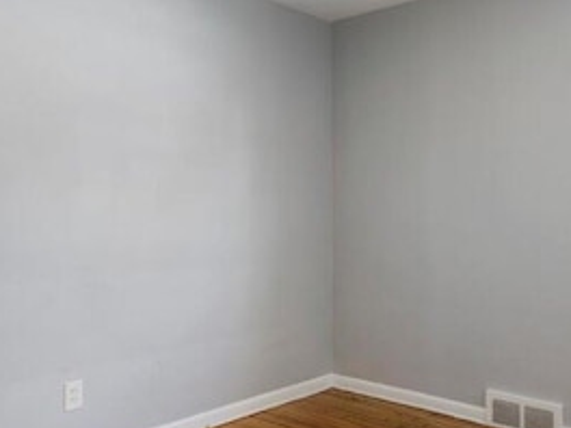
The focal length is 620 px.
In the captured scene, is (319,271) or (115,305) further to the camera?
(319,271)

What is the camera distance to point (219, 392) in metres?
3.55

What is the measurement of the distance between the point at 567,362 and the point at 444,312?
755 mm

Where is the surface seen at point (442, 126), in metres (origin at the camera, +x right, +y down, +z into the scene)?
(0.93, -0.51, 3.61)

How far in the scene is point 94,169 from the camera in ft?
9.84

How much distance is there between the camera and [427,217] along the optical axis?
370cm

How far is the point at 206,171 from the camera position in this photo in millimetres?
3505

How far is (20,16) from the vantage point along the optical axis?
2.75 meters

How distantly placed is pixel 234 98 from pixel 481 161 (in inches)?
57.3

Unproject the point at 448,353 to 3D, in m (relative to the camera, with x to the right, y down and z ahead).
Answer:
(0.97, 0.82, 3.59)

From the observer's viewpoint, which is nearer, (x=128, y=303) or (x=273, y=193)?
(x=128, y=303)

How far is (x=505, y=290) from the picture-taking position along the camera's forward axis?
3330mm

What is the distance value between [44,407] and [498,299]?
2.32 metres

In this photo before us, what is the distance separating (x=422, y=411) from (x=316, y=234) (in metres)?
1.31

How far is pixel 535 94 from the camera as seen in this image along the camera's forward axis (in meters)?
3.19

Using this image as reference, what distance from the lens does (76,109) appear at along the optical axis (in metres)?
2.94

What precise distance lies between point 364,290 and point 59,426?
1984mm

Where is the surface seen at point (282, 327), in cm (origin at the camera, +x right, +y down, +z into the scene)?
(-1, 71, 393)

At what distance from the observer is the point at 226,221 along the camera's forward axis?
361 cm

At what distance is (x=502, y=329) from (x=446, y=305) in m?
0.37

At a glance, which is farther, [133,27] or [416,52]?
[416,52]
